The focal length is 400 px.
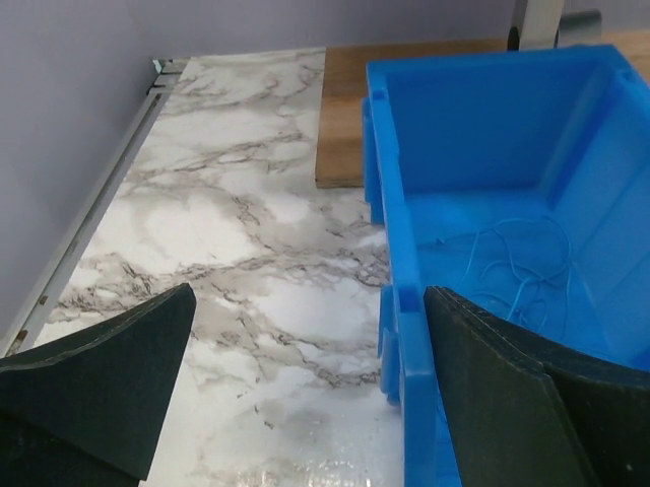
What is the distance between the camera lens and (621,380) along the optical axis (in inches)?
2.45

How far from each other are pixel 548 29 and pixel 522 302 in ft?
0.731

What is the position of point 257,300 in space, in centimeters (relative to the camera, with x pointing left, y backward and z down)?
(5.0, -28.1, 3.7)

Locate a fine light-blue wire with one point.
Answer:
(511, 262)

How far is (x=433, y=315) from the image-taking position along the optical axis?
14.1 cm

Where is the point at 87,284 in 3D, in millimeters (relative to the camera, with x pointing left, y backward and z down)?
(183, -301, 28)

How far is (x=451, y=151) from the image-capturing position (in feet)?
0.947

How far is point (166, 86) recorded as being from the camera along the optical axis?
496 mm

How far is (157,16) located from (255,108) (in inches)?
8.03

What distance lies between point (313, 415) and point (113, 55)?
45.3 centimetres

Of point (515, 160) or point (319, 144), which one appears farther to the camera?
point (319, 144)

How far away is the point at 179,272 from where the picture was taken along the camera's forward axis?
30.1cm

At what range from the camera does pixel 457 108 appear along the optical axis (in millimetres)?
261

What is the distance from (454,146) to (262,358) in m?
0.199

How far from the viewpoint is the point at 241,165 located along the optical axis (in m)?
0.369

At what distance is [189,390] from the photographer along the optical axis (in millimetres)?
246

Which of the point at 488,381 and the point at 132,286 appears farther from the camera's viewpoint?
the point at 132,286

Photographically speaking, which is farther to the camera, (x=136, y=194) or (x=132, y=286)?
(x=136, y=194)
